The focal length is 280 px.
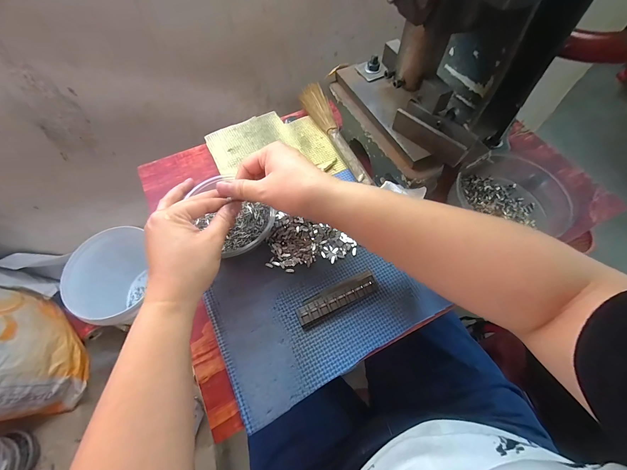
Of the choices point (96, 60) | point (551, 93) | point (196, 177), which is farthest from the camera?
point (551, 93)

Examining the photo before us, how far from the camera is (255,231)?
33.7 centimetres

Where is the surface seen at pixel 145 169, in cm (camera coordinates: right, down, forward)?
(-26.5, -10.3, 44.2)

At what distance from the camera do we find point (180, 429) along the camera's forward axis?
213 millimetres

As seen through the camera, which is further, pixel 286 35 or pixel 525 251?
pixel 286 35

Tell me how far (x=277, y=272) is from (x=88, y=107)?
0.514 metres

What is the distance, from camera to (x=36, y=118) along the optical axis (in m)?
0.519

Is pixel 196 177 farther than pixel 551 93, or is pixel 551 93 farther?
pixel 551 93

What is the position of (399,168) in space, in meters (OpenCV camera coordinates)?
(0.104, -0.081, 0.343)

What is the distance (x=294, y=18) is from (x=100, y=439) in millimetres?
626

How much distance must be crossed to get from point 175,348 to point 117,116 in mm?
554

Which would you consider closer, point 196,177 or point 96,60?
point 196,177

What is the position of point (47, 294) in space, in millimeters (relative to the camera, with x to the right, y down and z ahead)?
(-669, 149, 705)

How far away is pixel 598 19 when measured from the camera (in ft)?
2.042

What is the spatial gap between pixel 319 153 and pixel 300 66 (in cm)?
27.2

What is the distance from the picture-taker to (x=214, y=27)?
491 millimetres

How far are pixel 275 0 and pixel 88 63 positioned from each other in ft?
1.111

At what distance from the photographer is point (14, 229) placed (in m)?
0.729

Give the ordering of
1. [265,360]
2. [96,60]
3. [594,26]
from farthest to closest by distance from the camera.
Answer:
[594,26], [96,60], [265,360]

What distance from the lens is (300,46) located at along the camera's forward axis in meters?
0.554

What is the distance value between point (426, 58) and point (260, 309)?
33.0 centimetres

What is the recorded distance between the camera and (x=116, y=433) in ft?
0.631

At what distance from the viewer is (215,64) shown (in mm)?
542
